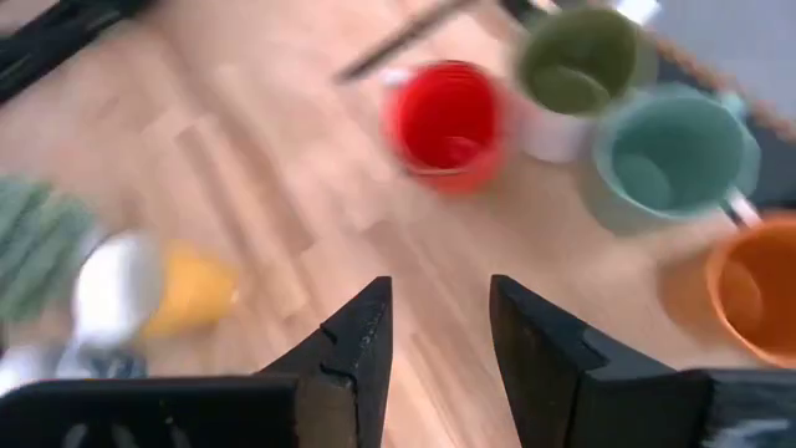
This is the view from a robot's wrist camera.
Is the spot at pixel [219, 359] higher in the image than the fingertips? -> No.
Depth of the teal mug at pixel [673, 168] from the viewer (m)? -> The depth is 0.314 metres.
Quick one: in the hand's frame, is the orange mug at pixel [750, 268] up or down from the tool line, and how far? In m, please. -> Go 0.081 metres down.
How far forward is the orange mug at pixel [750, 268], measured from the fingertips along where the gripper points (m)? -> 0.175 metres in the pointing direction.
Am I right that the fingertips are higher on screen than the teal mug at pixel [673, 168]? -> No.
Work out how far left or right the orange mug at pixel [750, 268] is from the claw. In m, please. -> Maybe 0.249 metres to the right.
